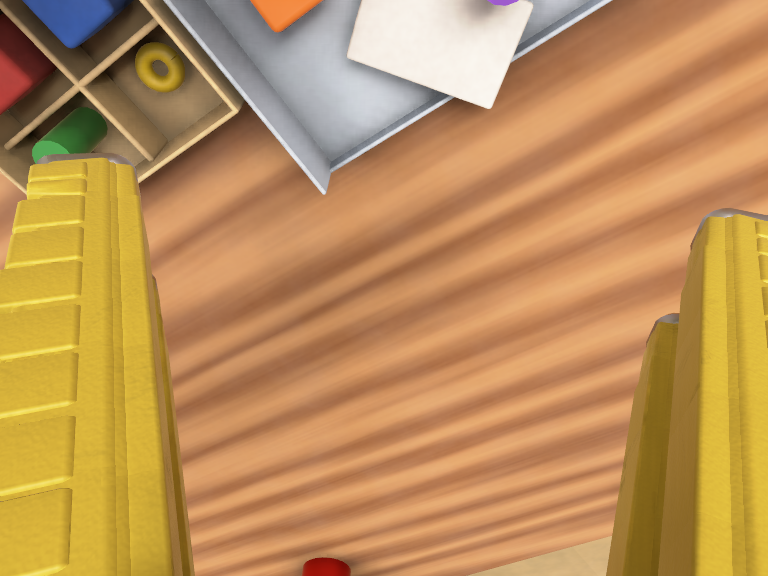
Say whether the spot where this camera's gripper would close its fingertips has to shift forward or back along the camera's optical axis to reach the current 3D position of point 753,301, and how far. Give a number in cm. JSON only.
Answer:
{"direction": "back", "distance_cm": 4.2}

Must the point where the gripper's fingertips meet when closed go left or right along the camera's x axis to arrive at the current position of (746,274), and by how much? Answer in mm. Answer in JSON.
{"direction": "right", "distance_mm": 59}

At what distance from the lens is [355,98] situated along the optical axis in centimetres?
37.9

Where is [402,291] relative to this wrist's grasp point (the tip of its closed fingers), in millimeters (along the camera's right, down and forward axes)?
(8, 10, 333)

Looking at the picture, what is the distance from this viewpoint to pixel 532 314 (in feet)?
1.60

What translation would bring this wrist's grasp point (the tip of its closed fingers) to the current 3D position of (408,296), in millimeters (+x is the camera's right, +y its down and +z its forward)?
(13, 14, 336)

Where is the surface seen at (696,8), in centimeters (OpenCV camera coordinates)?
(17.7, -15.8, 34.4)

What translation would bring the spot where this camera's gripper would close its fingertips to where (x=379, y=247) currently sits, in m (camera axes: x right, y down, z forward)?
(-0.010, -0.023, 0.308)

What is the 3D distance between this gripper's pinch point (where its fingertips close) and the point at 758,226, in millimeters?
74

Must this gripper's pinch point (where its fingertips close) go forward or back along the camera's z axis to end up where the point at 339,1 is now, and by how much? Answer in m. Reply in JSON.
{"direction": "forward", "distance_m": 0.198}

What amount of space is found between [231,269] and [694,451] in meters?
0.43

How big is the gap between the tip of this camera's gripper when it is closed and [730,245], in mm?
67

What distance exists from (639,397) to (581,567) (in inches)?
101.97

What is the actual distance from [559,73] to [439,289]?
0.593 feet

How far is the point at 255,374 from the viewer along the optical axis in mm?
545

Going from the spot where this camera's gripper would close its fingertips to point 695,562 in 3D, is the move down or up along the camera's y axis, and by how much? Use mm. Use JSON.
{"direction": "down", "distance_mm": 37}

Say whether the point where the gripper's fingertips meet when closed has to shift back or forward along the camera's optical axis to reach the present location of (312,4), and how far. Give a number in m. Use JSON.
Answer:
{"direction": "forward", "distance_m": 0.165}

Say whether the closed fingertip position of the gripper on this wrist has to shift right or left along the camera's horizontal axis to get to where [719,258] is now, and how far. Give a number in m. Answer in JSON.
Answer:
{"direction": "right", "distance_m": 0.058}

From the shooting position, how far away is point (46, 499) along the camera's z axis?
0.06 m

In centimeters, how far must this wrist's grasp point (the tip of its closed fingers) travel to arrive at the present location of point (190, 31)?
24.1
